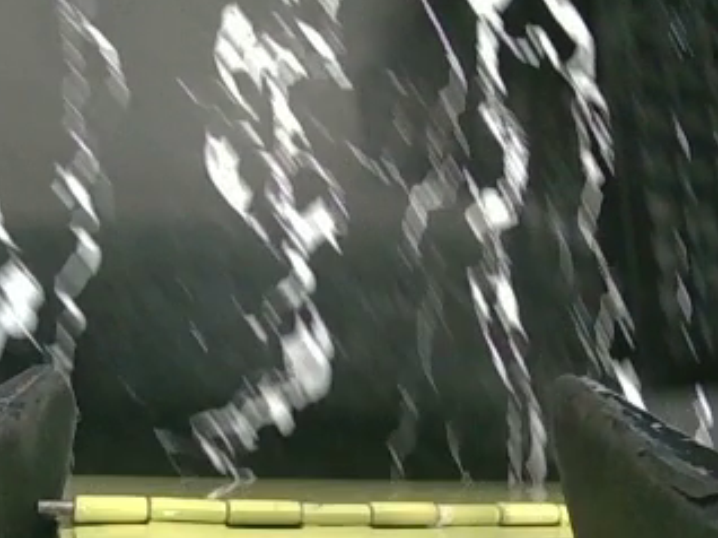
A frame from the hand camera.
Q1. In the actual world, pixel column 707, row 358 is how far from pixel column 14, row 369? Answer in centimetres. Leave out the unit.
A1. 26.3

Q2. camera to pixel column 624, row 143 distance pls
Answer in centimetres. Leave out the unit.
A2. 39.9

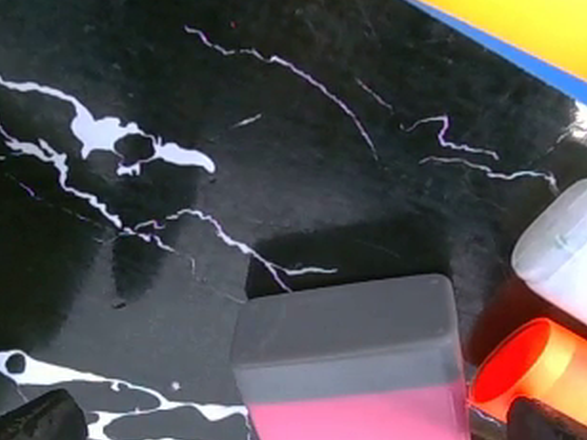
Q3. In the actual world, pixel column 113, row 25 is how far from pixel column 483, row 88? Answer in centimetres. Leave out the unit.
A3. 6.2

Q4. camera to pixel column 483, row 88 distance pls
Answer in centimetres. Leave out the unit.
A4. 12.7

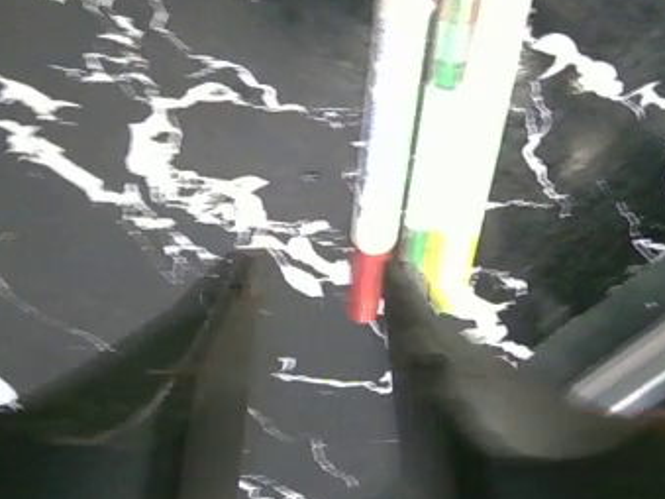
Q5. In the actual world, pixel column 585, row 209 is how far from pixel column 204, row 185? Answer in centimetres. Leave out the unit.
A5. 12.1

Q6. camera to pixel column 660, row 346 distance pls
Answer in centimetres. Leave out the unit.
A6. 29.2

